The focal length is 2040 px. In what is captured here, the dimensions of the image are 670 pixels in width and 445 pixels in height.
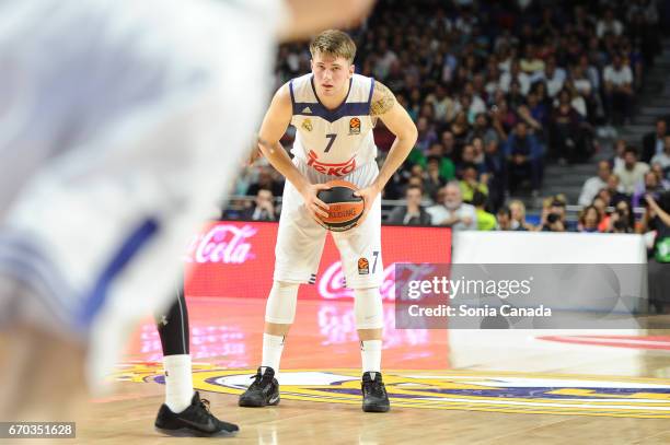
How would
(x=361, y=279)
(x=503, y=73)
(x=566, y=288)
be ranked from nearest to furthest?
1. (x=361, y=279)
2. (x=566, y=288)
3. (x=503, y=73)

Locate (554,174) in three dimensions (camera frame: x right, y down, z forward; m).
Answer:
(3.72, -0.82, 34.59)

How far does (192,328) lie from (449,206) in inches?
277

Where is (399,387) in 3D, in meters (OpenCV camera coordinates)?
(0.40, 1.03, 12.71)

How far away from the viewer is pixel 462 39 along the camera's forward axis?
40.3 meters

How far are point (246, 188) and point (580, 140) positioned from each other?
19.8 feet

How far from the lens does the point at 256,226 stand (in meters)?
25.3

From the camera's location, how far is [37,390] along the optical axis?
7.32ft

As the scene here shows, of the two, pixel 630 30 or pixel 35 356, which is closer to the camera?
pixel 35 356

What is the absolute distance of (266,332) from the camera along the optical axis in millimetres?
11842

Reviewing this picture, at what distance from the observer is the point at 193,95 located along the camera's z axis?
224 cm

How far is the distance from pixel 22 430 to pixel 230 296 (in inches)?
889

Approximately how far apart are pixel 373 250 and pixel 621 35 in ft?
85.6

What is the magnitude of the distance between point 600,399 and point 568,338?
6.84 meters

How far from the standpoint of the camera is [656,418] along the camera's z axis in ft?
35.2

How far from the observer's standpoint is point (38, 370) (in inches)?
86.8

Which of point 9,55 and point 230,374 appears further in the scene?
point 230,374

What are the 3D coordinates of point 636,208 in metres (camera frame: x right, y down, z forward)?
(4.04, -0.19, 27.38)

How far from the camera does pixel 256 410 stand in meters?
10.9

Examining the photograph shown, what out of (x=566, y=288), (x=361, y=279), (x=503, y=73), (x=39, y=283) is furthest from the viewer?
(x=503, y=73)

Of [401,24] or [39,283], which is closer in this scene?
[39,283]

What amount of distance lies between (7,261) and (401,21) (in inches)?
1593

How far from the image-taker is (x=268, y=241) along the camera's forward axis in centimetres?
2499
